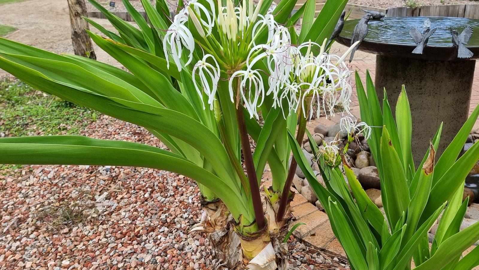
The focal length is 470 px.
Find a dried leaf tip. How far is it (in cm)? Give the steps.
Location: (430, 160)
Opposite edges: (427, 174), (432, 143)
Span in pixels = √((432 - 427)² + (174 - 143)²) = 31 px
Real span ≈ 7.6 cm
Depth = focal length × real span / span in pixels = 470 × 7.6 / 31 = 115.2 cm
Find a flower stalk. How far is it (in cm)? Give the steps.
Location: (249, 167)
Opposite edges: (238, 83), (261, 229)
Span in pixels = √((261 - 238)² + (229 - 83)²) = 148 px
Real span ≈ 43.9 cm
Depth = focal length × real span / span in pixels = 470 × 43.9 / 148 = 139.4 cm
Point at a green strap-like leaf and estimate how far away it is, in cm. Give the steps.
Location: (420, 194)
Opposite edges: (406, 241), (433, 146)
Span in pixels = √((433 - 406)² + (241 - 146)²) = 99 px
Real span ≈ 24.9 cm
Depth = focal length × real span / span in pixels = 470 × 24.9 / 99 = 118.2 cm
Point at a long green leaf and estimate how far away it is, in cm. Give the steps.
Location: (393, 180)
Opposite edges: (384, 127), (393, 226)
Span in pixels = √((393 - 384)² + (226 - 127)²) = 99 px
Real span ≈ 27.2 cm
Depth = focal length × real span / span in pixels = 470 × 27.2 / 99 = 129.1 cm
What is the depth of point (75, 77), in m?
1.231
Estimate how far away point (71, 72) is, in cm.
122.2
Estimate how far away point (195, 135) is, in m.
1.310
